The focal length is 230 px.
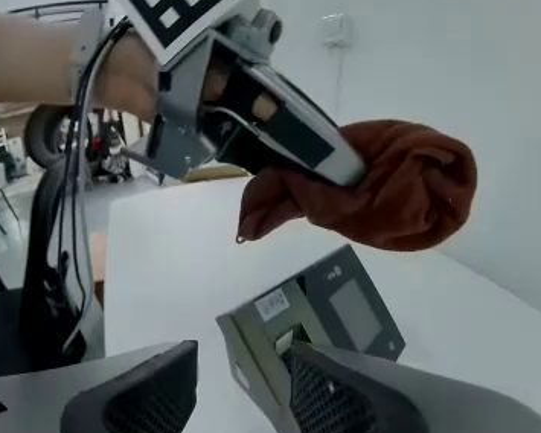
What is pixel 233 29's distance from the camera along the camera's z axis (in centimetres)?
10.7

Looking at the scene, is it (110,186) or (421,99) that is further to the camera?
(110,186)

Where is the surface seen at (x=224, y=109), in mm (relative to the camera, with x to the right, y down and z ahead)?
(-26, -64, 128)

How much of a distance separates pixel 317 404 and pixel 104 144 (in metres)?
3.991

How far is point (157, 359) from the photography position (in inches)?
2.78

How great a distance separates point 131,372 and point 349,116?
2.365 feet

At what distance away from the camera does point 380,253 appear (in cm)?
42.6

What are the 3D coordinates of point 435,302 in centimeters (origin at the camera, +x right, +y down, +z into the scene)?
(25.5, 12.6, 30.7)

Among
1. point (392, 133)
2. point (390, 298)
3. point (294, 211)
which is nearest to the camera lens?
point (392, 133)

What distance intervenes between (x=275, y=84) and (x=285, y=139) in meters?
0.031

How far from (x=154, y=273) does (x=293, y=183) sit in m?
0.286

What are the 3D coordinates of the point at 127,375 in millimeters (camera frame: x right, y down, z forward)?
(-44, 51, 54)

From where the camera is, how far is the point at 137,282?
306 millimetres

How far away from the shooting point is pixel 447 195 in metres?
0.125

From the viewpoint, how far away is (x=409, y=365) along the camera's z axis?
0.214 meters

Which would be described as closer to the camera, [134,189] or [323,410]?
[323,410]

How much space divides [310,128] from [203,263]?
0.309 meters

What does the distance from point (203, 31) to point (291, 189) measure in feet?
0.362

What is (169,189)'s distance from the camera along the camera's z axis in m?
0.737

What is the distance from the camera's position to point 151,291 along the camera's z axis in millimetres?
292

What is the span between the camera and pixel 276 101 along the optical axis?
0.121 m

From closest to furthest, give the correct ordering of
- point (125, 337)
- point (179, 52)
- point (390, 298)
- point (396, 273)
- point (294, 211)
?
point (179, 52), point (294, 211), point (125, 337), point (390, 298), point (396, 273)

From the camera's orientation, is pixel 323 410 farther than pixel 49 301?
No
